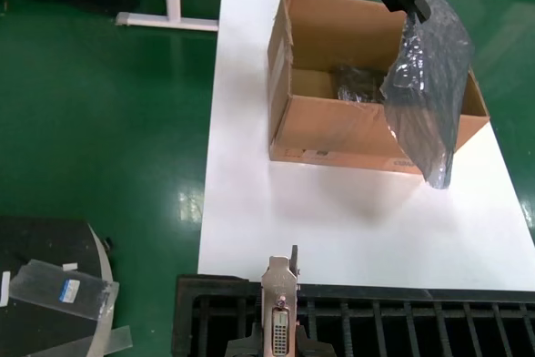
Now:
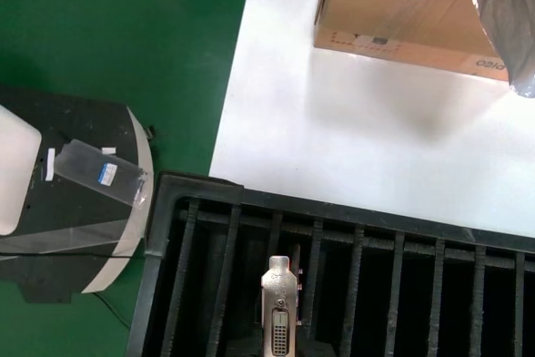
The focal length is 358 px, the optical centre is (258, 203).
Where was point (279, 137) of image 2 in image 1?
[254, 235]
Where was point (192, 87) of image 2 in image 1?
[145, 198]
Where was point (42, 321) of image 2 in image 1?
out of view
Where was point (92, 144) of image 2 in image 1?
[52, 262]
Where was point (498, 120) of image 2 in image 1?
[419, 203]
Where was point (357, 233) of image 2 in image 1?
[342, 307]
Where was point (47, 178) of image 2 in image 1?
[1, 304]
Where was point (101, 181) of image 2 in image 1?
[63, 299]
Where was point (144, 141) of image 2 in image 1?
[103, 253]
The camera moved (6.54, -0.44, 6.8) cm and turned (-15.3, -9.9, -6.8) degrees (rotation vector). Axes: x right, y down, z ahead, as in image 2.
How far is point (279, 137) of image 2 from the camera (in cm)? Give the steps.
Same point in image 1: (254, 235)
Lens distortion: small
Corrected for the turn = (254, 235) rotated by (15.3, 9.9, 6.8) degrees = (319, 141)
Disparity in x = 319 - 279 = 40 px
Pixels from centre = 319 - 258 = 61 px
Depth = (focal length × move right - pixels from centre × move ahead) / disparity = (358 × 6.54 - 61 × 6.8) / 40 = (2341.32 - 414.8) / 40 = 1926.52 / 40 = 48.2 cm
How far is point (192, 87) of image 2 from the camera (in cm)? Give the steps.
Same point in image 1: (145, 198)
Lens distortion: small
Corrected for the turn = (145, 198) rotated by (15.3, 9.9, 6.8) degrees = (214, 92)
Disparity in x = 214 - 192 = 22 px
Pixels from centre = 214 - 258 = -44 px
Depth = (focal length × move right - pixels from centre × move ahead) / disparity = (358 × 6.54 - (-44) × 6.8) / 22 = (2341.32 - (-299.2)) / 22 = 2640.52 / 22 = 120.0 cm
